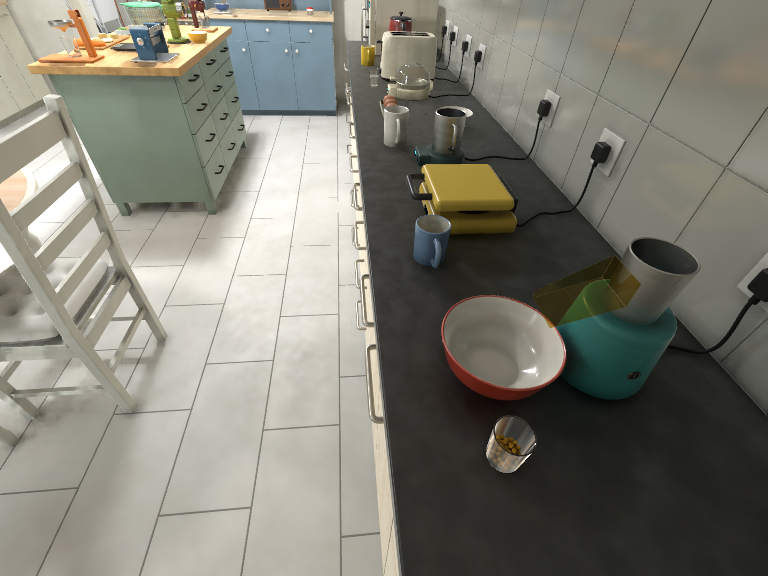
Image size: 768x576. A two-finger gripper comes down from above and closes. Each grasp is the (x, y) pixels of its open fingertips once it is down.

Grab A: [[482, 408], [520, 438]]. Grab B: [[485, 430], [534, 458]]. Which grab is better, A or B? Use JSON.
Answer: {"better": "B", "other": "finger_hits_object"}

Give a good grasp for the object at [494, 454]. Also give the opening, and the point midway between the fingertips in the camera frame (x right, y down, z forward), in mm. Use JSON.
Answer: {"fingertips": [[482, 428], [535, 465]], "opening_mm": 73, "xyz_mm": [158, 201, 473]}

